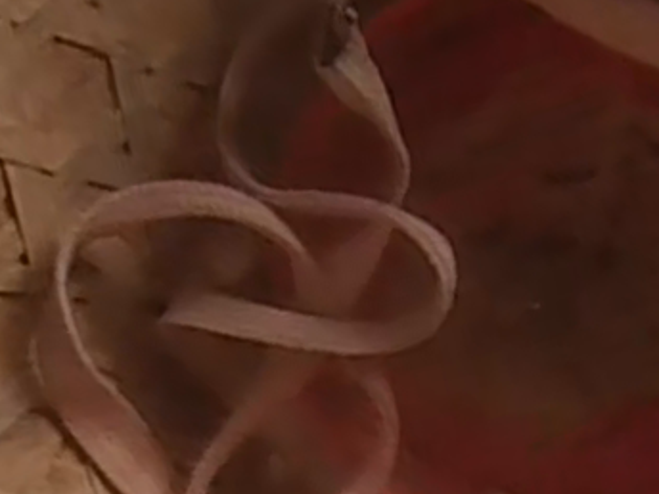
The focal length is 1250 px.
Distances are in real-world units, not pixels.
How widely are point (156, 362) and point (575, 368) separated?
15.0 cm

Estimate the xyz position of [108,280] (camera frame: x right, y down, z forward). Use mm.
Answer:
(-61, 10, 355)

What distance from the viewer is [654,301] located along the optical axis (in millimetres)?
428

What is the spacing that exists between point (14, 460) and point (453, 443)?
0.136 m

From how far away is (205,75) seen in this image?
0.365 meters

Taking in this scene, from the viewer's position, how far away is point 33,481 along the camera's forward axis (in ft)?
1.119

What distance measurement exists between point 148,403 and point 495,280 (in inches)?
5.41

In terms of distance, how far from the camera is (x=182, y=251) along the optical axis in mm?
370

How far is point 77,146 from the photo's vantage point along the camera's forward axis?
13.71 inches

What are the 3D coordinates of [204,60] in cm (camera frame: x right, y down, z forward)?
(-3.5, -5.2, 36.4)

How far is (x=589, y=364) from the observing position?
427 millimetres

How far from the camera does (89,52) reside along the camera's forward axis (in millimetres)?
346

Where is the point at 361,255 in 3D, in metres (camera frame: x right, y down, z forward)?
(0.009, 0.002, 0.348)

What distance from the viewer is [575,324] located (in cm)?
43.4

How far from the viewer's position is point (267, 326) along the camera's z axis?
1.107 feet
